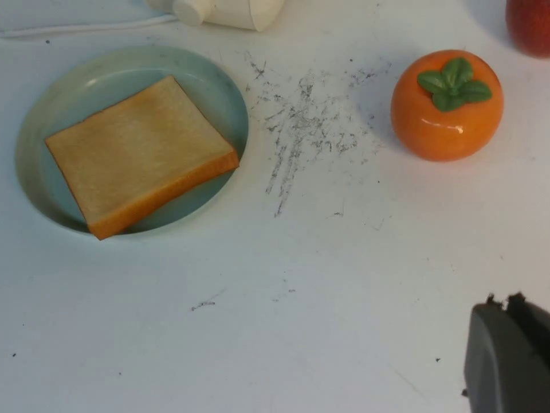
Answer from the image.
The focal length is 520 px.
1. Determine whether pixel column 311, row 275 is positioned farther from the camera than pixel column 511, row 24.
no
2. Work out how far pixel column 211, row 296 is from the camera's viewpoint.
0.376 metres
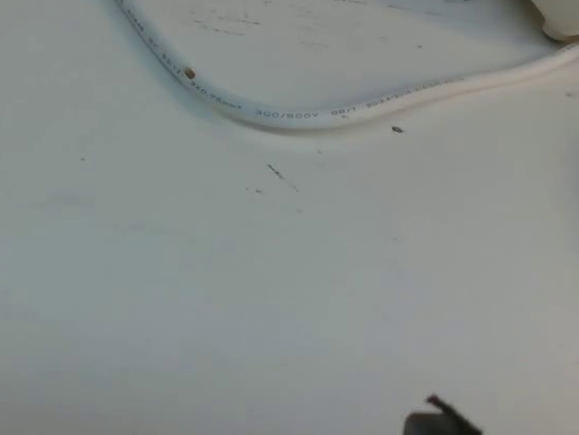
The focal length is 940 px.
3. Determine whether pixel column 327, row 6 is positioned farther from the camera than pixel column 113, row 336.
yes
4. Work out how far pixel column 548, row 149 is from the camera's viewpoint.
0.373 metres
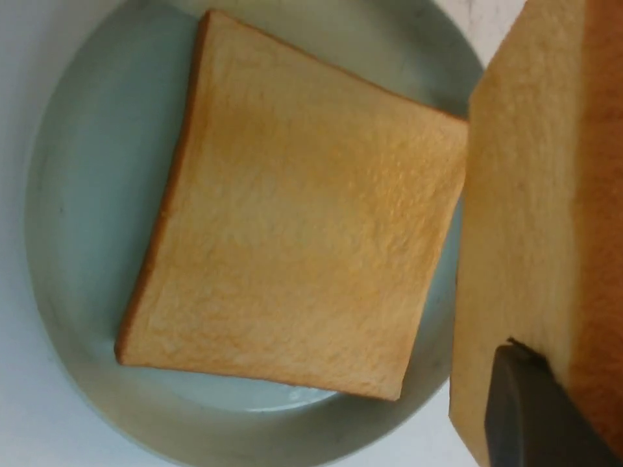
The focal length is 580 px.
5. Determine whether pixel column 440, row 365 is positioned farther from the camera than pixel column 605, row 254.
yes
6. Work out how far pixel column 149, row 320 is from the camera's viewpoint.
0.190 metres
